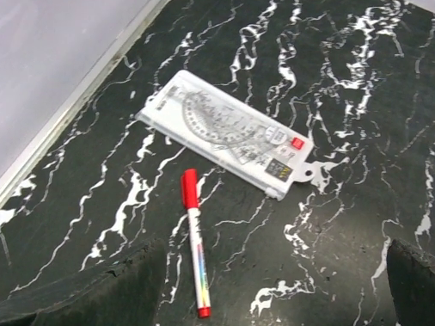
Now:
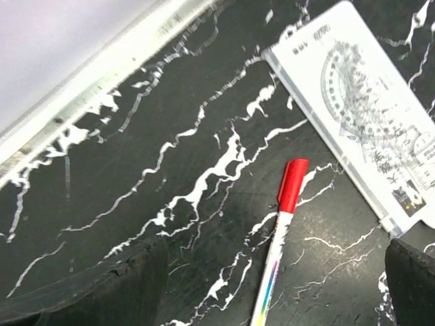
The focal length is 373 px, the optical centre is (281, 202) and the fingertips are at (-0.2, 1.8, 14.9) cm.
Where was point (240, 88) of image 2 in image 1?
[127, 143]
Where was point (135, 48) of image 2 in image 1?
[38, 143]
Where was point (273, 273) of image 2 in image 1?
[201, 256]
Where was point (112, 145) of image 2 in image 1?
[38, 213]
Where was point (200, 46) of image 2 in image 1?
[88, 126]
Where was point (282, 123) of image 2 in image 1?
[167, 155]
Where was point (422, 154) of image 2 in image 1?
[273, 139]
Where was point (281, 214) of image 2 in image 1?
[190, 212]
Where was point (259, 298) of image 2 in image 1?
[196, 280]
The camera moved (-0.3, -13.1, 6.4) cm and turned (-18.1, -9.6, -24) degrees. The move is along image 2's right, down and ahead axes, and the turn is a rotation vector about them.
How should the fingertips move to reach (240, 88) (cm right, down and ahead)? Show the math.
Match in image 1: (127, 143)
Lens distortion: small
Corrected for the turn = (127, 143) rotated by (18.1, 9.6, 24) degrees = (245, -31)
Parallax in y = -31 - 88 = -119 px
Pixels from centre = -31 - 202 = -233 px
Depth = (focal length * move down - pixels from centre * move ahead) / parallax = (373 * (-13.1) - (-233) * 6.4) / (-119) = (-4886.3 - (-1491.2)) / (-119) = -3395.1 / (-119) = 28.5 cm
Right of the camera = (x - centre x) * depth / focal length = (240 - 281) * 28.5 / 373 = -3.1 cm
Down from the camera = (y - centre y) * depth / focal length = (88 - 202) * 28.5 / 373 = -8.7 cm
Offset = (right, down, depth) - fingertips = (-3.1, -8.7, 28.5) - (-0.2, 1.8, 14.9) = (-2.9, -10.5, 13.6) cm
Is that point where the fingertips would close? no
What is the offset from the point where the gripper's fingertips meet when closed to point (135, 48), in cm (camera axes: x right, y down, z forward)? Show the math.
Match in image 1: (38, 143)
Lens distortion: small
Corrected for the turn = (38, 143) rotated by (18.1, 9.6, 24) degrees = (161, -66)
Parallax in y = -66 - 48 = -114 px
Pixels from centre = -66 - 202 = -268 px
Depth = (focal length * move down - pixels from centre * move ahead) / parallax = (373 * (-13.1) - (-268) * 6.4) / (-114) = (-4886.3 - (-1715.2)) / (-114) = -3171.1 / (-114) = 27.8 cm
Right of the camera: about -11.0 cm
Down from the camera: about -11.6 cm
Offset = (right, down, depth) - fingertips = (-11.0, -11.6, 27.8) - (-0.2, 1.8, 14.9) = (-10.8, -13.4, 12.9) cm
Is that point where the fingertips would close? no
